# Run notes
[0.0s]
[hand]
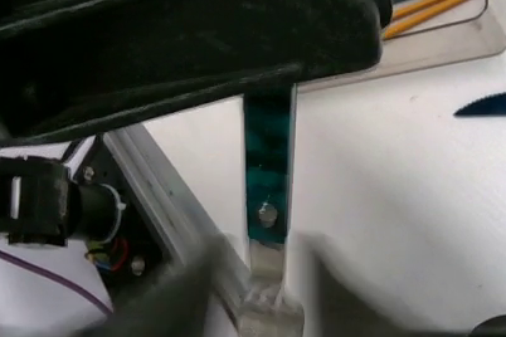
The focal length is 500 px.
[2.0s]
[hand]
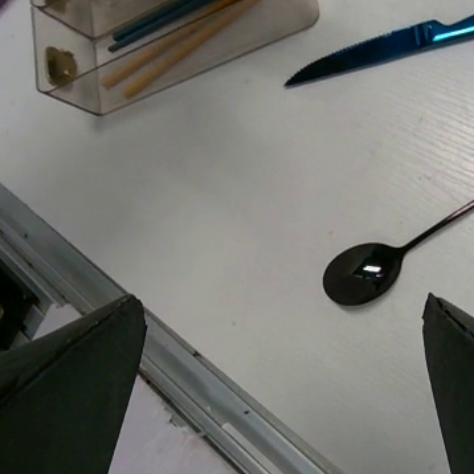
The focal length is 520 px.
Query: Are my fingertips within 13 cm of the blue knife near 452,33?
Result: no
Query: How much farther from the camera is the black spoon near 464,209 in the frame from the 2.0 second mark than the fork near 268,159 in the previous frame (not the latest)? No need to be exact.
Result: 22 cm
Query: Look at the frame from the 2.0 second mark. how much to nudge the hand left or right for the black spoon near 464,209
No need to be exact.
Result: right by 11 cm
